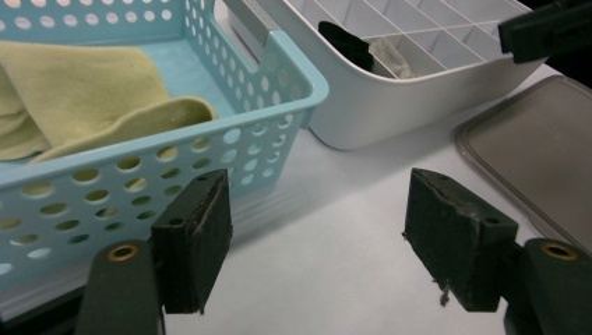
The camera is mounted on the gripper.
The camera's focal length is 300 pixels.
Depth to the spot at pixel (32, 150), please.
Answer:
about 0.182 m
Is the blue basket seen at (211, 133) less than 0.06 m out from the lens?
Answer:
no
Who's closer to the camera, the spot at pixel (342, 183) or the spot at pixel (575, 162)?
Answer:
the spot at pixel (342, 183)
What is the depth value of the spot at pixel (552, 141)?
Answer:
about 0.325 m
Who's farther from the camera here, the spot at pixel (351, 306) or the spot at pixel (561, 237)?
Answer:
the spot at pixel (561, 237)
I'd like the distance from the camera to the spot at pixel (2, 183).
Answer:
about 0.093 m
In the actual world, the blue basket seen at (211, 133) is how far from the spot at pixel (351, 306)?
Answer:
about 0.128 m
